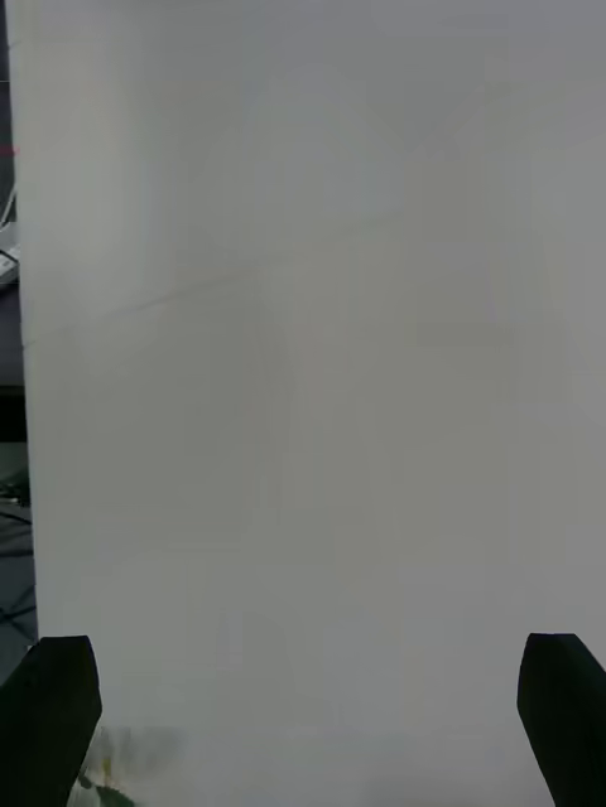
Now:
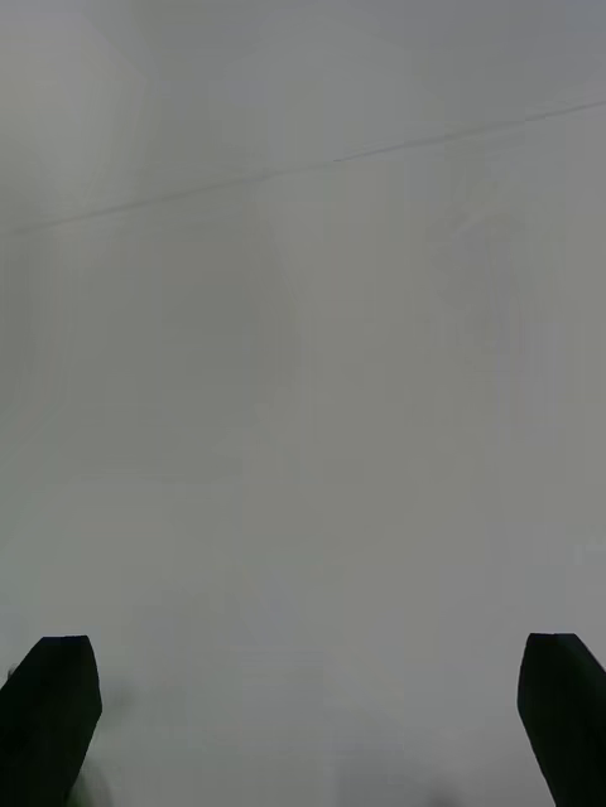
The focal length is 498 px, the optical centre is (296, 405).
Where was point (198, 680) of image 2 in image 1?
[237, 720]
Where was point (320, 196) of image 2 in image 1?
[309, 278]
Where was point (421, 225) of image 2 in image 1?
[396, 293]
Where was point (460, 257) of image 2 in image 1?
[432, 317]
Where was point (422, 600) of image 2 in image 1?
[433, 627]
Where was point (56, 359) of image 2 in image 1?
[97, 437]
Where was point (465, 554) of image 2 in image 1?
[467, 580]
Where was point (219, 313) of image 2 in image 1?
[232, 385]
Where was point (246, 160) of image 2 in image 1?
[246, 256]
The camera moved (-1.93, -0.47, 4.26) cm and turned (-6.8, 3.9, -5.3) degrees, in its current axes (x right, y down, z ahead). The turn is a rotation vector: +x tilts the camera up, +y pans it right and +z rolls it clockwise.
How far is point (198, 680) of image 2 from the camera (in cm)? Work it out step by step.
Match in image 1: (237, 720)
Lens distortion: small
Without the rotation = (237, 720) rotated by (6.8, -3.9, 5.3) degrees = (182, 638)
Disparity in y = 638 - 680 = -42 px
Pixels from centre = 638 - 405 = 233 px
Depth = (focal length * move down - pixels from centre * move ahead) / disparity = (498 * (-0.47) - 233 * 4.26) / (-42) = (-234.06 - 992.58) / (-42) = -1226.64 / (-42) = 29.2 cm
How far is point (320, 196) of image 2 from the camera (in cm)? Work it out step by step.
Match in image 1: (309, 278)
Lens distortion: small
Without the rotation = (309, 278) rotated by (6.8, -3.9, 5.3) degrees = (290, 213)
Disparity in x = 290 - 320 = -30 px
Pixels from centre = 290 - 296 = -6 px
Depth = (focal length * move right - pixels from centre * move ahead) / disparity = (498 * (-1.93) - (-6) * 4.26) / (-30) = (-961.14 - (-25.56)) / (-30) = -935.58 / (-30) = 31.2 cm
